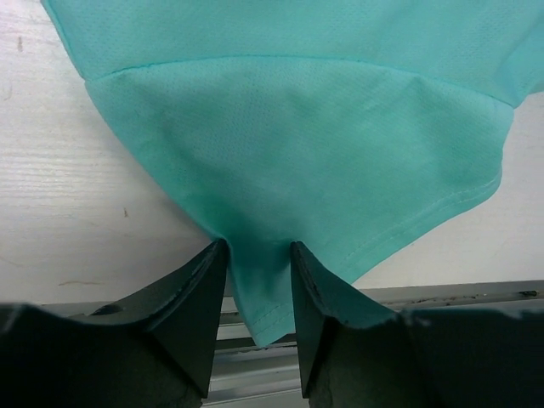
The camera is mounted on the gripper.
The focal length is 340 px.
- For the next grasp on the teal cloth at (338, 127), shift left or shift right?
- right
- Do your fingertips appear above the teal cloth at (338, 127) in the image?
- no
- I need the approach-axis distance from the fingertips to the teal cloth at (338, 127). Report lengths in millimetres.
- 39mm
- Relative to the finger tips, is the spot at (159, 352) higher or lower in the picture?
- lower
